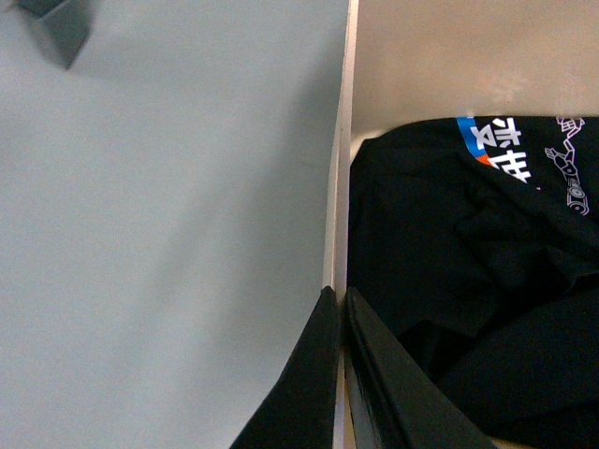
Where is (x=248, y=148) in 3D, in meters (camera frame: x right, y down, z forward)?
(-0.046, -0.074, 0.337)

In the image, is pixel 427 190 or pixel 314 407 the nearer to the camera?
pixel 314 407

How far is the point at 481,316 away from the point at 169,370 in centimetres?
23.4

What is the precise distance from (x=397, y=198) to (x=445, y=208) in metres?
0.036

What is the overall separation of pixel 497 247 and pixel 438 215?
1.73 inches

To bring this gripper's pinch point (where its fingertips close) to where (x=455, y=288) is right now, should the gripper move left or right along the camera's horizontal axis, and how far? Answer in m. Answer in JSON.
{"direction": "right", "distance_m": 0.094}

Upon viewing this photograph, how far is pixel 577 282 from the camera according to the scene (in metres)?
0.235

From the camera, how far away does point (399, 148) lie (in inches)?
11.18

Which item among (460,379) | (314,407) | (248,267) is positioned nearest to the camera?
(314,407)

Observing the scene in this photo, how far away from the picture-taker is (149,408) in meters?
0.288

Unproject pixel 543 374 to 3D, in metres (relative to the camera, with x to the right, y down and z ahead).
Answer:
(0.143, 0.085, 0.216)

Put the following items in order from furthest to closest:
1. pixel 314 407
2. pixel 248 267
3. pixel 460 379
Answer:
pixel 248 267, pixel 460 379, pixel 314 407

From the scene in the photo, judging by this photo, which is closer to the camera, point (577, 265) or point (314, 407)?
point (314, 407)

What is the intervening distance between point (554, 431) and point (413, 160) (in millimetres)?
191

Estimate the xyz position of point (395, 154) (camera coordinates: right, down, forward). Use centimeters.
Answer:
(7.2, -5.6, 28.1)

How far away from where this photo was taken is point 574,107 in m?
0.265

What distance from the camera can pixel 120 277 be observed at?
31.5cm

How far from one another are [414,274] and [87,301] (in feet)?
0.863

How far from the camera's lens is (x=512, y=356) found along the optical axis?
0.222 meters

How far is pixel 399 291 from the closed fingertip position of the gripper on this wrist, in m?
0.161

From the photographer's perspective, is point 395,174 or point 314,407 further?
point 395,174

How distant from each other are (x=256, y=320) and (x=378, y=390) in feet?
0.795

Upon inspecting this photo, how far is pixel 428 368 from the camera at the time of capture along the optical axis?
0.767ft

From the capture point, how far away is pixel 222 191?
12.97 inches

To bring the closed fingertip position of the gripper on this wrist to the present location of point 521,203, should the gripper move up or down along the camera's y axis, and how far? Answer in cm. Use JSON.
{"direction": "up", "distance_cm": 3.7}

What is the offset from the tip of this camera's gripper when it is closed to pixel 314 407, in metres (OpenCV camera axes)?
(-0.008, 0.011, -0.041)

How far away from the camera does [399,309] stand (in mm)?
246
